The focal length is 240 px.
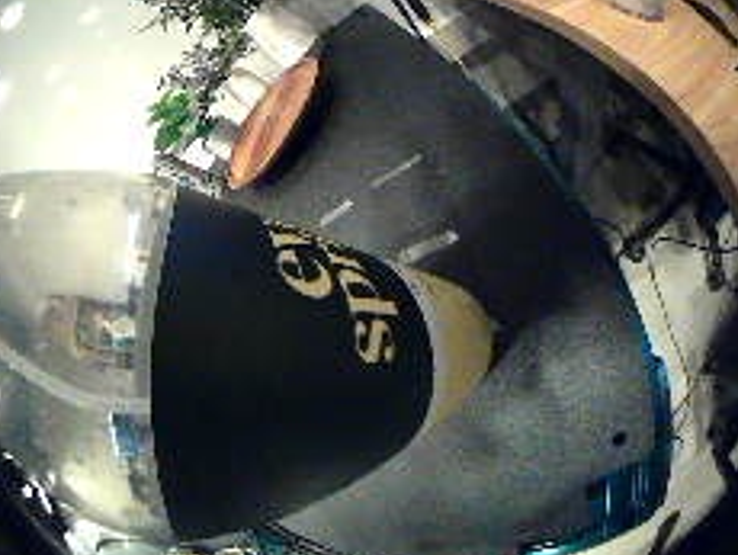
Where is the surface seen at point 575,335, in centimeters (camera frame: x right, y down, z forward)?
(11.2, 3.6, 10.5)

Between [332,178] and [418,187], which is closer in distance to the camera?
[418,187]

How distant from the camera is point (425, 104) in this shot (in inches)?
7.25

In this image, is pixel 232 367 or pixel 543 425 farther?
pixel 543 425

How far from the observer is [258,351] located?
0.109ft

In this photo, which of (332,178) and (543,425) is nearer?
(543,425)

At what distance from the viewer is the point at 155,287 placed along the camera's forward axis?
2.4 centimetres

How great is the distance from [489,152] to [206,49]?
20.68 inches

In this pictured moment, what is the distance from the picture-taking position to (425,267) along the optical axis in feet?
0.55

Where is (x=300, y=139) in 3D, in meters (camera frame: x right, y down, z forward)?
(-0.104, -0.202, 0.311)

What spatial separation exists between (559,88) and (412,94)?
1.245 ft

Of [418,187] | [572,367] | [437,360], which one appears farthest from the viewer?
[418,187]

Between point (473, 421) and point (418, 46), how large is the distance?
0.37 meters

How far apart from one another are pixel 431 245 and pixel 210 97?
54.1 cm

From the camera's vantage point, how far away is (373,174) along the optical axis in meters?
0.21

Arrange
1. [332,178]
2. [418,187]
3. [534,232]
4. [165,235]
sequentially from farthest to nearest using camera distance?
[332,178]
[418,187]
[534,232]
[165,235]

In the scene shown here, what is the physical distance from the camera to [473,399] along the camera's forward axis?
0.14 m

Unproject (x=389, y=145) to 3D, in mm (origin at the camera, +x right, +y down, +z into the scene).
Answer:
(20, -123, 203)

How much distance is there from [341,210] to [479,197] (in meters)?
0.13

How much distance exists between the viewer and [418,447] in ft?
0.49

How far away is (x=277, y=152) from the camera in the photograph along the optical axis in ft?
0.87

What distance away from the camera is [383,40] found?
0.799 feet
